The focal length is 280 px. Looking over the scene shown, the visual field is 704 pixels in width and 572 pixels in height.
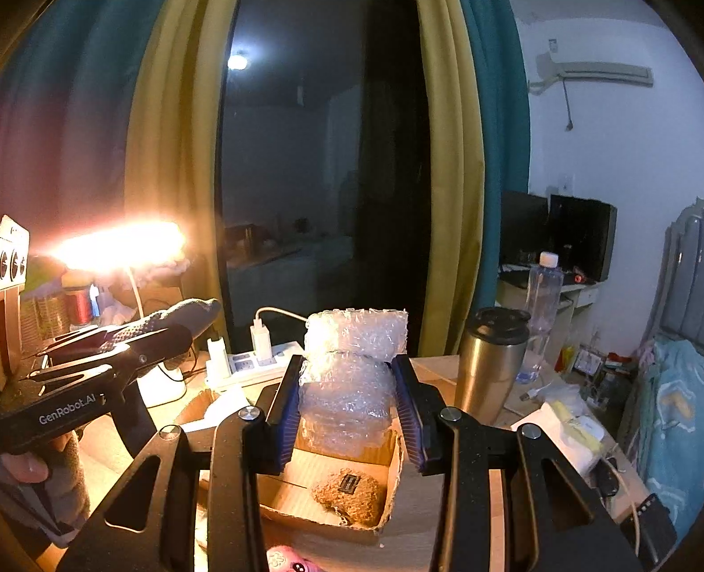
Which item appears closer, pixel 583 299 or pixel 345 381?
pixel 345 381

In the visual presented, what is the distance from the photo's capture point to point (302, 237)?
32.29 inches

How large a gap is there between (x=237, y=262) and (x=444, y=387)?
60.9 centimetres

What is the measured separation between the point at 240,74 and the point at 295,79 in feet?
0.617

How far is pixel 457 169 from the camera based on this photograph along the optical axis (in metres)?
0.764

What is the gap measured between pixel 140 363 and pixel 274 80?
0.907m

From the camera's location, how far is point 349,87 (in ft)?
2.625

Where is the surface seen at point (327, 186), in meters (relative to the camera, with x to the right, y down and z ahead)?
(-0.077, -0.317, 0.829)

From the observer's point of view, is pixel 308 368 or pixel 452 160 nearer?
pixel 308 368

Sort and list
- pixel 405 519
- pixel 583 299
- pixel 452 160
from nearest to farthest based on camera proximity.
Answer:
pixel 405 519, pixel 452 160, pixel 583 299

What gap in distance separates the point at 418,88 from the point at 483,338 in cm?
98.5

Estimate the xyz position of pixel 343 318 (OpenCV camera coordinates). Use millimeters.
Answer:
(-4, 15, 124)

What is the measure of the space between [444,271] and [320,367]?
0.828m

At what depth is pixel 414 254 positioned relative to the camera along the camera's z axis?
0.987m

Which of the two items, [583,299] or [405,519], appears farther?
[583,299]

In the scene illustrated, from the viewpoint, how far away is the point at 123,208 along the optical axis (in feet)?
1.553

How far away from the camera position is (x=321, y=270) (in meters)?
0.878

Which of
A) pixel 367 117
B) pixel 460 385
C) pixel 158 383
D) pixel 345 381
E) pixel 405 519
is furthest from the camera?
pixel 367 117

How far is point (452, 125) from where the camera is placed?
72.3 centimetres

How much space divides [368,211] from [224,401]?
761 mm

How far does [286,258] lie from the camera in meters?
0.812

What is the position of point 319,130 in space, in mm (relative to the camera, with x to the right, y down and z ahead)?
(-102, -501, 782)

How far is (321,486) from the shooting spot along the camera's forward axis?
22.6cm
